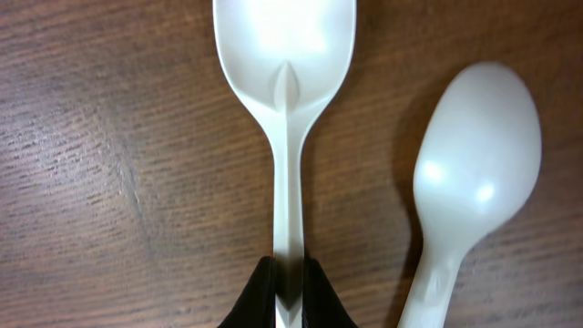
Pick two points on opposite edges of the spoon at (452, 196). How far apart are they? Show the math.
Real size ~ 2.9 cm
Opposite edges: (414, 185), (513, 215)
Apparent size = sqrt((513 - 414)**2 + (215 - 185)**2) = 103 px
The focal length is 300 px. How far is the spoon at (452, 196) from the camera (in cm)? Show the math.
Depth = focal length * real size / apparent size = 300 * 2.9 / 103 = 8.4 cm
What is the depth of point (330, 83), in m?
0.084
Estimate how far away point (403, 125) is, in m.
0.091
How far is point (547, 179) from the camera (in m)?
0.092
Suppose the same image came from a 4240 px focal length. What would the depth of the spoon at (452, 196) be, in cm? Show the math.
Depth = focal length * real size / apparent size = 4240 * 2.9 / 103 = 119.4 cm
